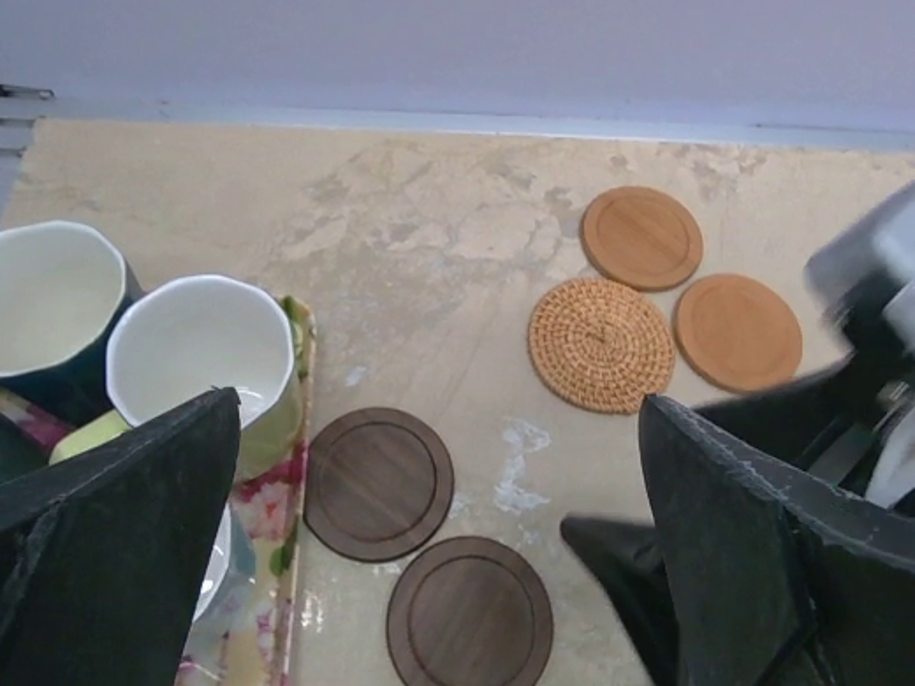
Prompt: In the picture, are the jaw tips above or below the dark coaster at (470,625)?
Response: above

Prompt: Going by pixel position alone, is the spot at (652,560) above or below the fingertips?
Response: below

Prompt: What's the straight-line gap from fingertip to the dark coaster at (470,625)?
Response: 0.267 m

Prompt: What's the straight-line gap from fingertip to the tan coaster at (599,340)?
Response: 0.324 m

